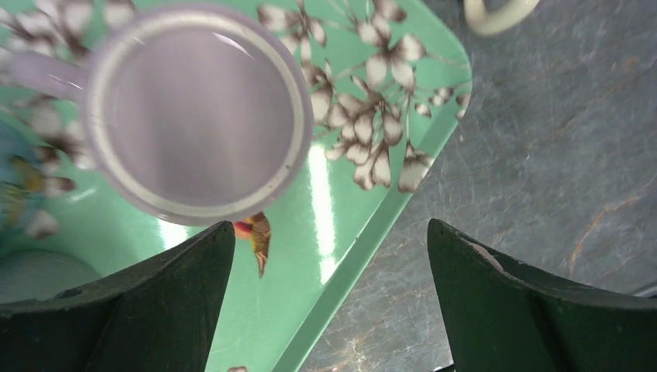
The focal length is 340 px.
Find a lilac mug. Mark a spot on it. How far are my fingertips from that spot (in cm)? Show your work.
Where the fingertips would meet: pixel (329, 229), depth ≈ 14.9 cm
Lilac mug: pixel (187, 91), depth ≈ 14.9 cm
Ahead = object depth - fingertip depth = 14.9 - 14.9 = 0.0 cm
Right of the fingertips ≈ -6.3 cm
Down from the fingertips ≈ -6.2 cm
Distance = √(ahead² + right² + down²) = √(0.0² + (-6.3)² + (-6.2)²) = 8.8 cm
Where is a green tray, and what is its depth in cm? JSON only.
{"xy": [331, 217], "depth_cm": 26.9}
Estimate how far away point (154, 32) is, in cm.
13.8
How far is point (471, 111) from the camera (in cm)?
29.4
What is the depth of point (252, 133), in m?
0.160
